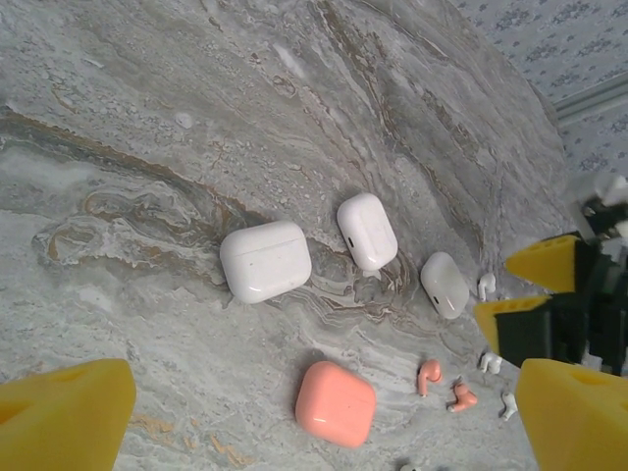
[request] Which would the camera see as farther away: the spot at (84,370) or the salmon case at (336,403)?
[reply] the salmon case at (336,403)
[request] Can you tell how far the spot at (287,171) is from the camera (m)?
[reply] 0.281 m
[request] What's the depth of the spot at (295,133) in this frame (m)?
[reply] 0.294 m
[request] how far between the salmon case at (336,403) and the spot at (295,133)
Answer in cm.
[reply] 19.3 cm
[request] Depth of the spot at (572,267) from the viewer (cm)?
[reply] 32.9 cm
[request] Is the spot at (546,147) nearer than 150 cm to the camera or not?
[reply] yes
